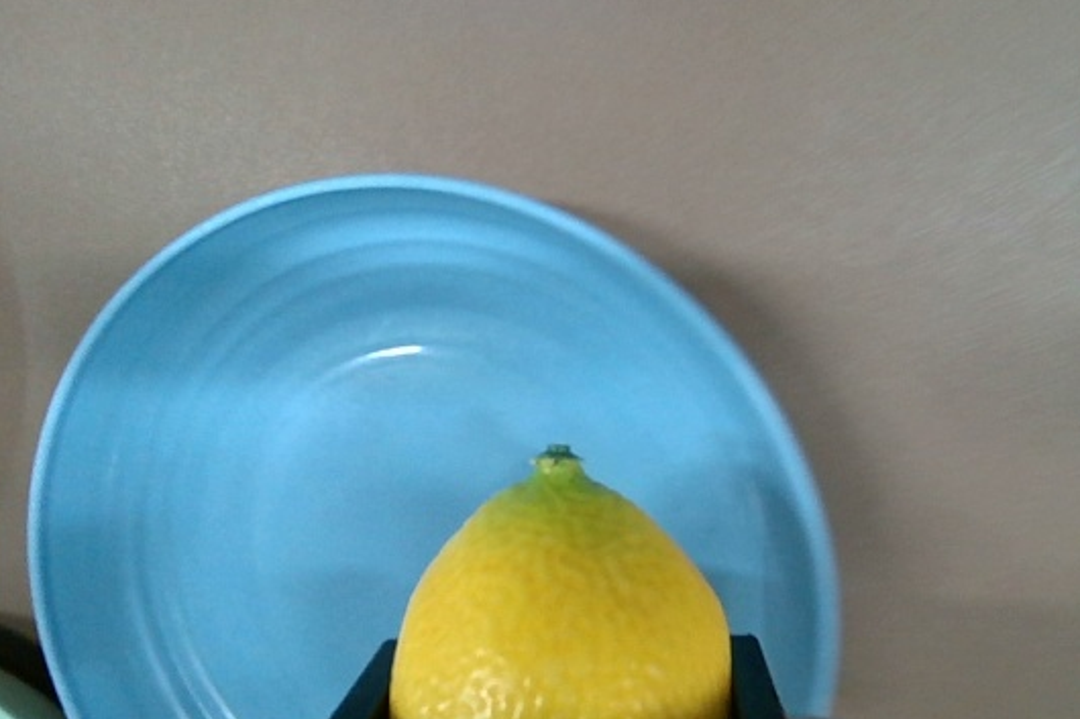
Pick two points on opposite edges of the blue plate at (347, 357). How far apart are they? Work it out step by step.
Actual size ≈ 18.9 cm
Edges: (31, 511), (784, 421)
Size in pixels = √((784 - 31)² + (511 - 421)²) = 758 px
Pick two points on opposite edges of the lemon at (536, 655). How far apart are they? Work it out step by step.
Actual size ≈ 5.5 cm
Edges: (396, 655), (728, 655)
Size in pixels = 728 - 396 = 332 px
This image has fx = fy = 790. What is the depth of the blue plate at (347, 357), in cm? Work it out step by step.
Distance = focal length · actual size / size in pixels = 790 · 18.9 / 758 = 19.7 cm
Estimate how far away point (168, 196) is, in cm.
21.1
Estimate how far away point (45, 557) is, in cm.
20.2
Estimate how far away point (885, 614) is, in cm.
19.2
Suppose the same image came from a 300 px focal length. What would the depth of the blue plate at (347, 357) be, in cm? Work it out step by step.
Distance = focal length · actual size / size in pixels = 300 · 18.9 / 758 = 7.5 cm
